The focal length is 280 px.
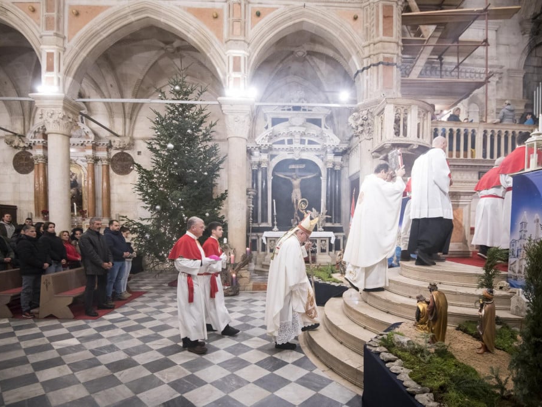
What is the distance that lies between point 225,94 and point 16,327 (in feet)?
21.4

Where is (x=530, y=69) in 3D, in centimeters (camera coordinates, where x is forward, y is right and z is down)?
(1066, 958, -495)

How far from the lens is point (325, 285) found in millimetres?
5552

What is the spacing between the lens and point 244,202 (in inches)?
297

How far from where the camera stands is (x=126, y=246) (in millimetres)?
5819

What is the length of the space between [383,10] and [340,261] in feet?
22.0

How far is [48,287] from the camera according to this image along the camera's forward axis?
4.77 m

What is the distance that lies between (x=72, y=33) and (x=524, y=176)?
33.0 feet

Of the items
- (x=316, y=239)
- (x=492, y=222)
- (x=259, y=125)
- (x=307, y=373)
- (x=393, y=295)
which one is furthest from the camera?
(x=259, y=125)

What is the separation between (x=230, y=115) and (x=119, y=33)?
3987 mm

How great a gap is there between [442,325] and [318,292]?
3.17 meters

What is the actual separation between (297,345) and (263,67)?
10279 mm

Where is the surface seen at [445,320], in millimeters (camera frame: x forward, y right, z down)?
(2562, 1558, 1051)

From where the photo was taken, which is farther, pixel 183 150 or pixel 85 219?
pixel 85 219

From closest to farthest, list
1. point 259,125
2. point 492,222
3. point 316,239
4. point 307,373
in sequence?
point 307,373 < point 492,222 < point 316,239 < point 259,125

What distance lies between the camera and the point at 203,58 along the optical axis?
10316 mm

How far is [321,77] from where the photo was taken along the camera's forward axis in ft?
36.6

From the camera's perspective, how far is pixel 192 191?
7.46 meters

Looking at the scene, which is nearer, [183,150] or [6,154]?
[183,150]

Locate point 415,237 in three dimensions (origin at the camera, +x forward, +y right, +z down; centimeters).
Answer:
(435, 220, 52)

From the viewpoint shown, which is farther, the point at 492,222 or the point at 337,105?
the point at 337,105

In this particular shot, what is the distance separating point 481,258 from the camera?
527cm

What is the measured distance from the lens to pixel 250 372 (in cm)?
317
